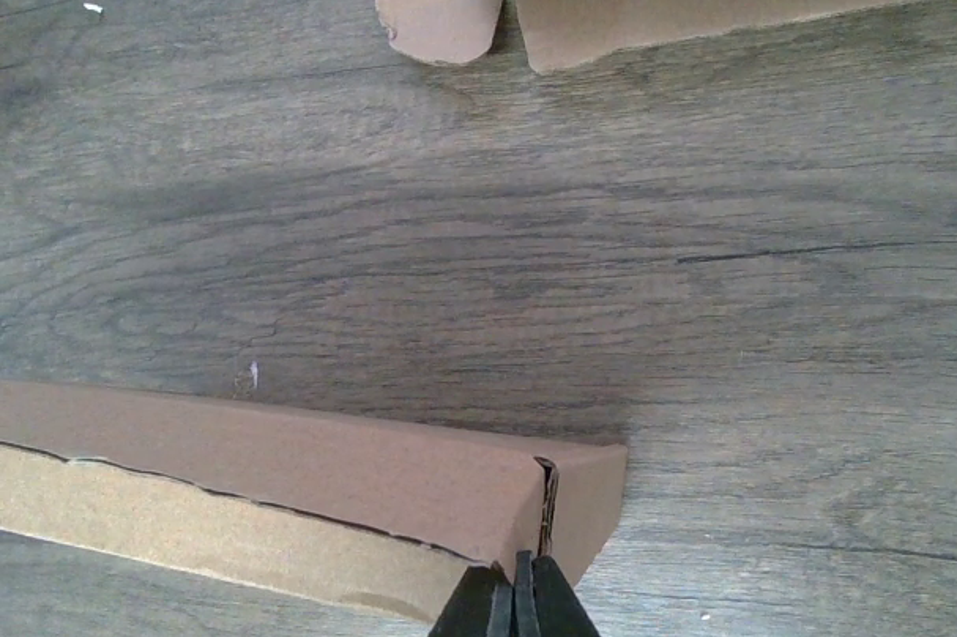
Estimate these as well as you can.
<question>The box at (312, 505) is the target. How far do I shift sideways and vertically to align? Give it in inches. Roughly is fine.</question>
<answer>1 inch to the left, 1 inch up.</answer>
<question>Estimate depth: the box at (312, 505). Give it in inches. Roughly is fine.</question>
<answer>4 inches.</answer>
